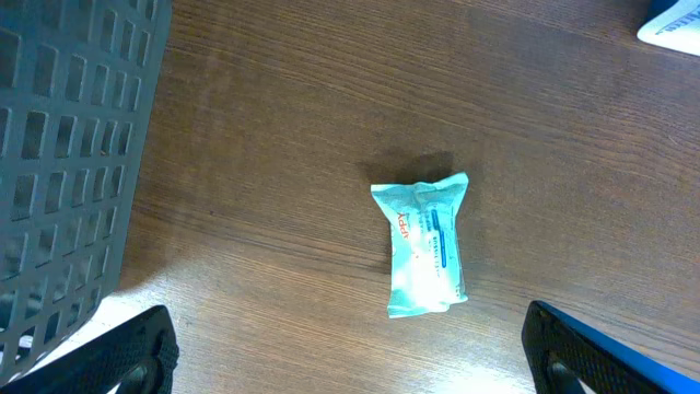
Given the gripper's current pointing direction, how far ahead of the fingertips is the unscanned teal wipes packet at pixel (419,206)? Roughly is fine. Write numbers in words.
Two hundred five millimetres
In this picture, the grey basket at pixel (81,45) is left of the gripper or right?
Left
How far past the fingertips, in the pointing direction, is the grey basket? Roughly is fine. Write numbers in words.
One hundred sixty-nine millimetres
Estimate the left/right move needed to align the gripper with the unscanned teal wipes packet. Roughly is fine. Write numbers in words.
Fifty-nine millimetres right
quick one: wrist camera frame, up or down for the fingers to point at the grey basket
Up
